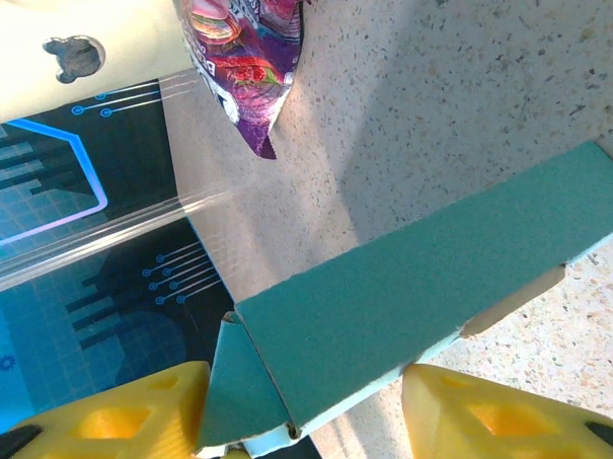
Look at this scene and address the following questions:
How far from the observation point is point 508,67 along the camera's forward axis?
146 millimetres

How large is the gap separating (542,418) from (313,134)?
0.24 m

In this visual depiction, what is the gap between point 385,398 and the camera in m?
0.36

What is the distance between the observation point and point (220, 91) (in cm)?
28.3

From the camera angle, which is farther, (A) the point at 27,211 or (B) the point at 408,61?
(A) the point at 27,211

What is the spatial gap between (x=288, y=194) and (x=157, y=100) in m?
0.45

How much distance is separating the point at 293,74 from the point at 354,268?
0.21m

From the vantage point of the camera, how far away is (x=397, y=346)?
8.4cm

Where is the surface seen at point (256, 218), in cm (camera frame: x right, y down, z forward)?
(-5.9, -1.3, 46.8)

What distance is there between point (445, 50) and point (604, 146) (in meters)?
0.07

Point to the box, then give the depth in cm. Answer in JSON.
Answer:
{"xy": [424, 293], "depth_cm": 9.3}

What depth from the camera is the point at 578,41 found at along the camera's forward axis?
12.4 cm

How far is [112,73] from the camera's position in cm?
34.2

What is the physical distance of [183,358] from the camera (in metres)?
0.80

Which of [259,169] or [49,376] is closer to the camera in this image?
[259,169]

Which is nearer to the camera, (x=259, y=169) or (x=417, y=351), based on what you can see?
(x=417, y=351)

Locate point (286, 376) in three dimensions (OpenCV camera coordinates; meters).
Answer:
(-0.004, 0.029, 0.078)

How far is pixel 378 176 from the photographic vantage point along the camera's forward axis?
238 mm
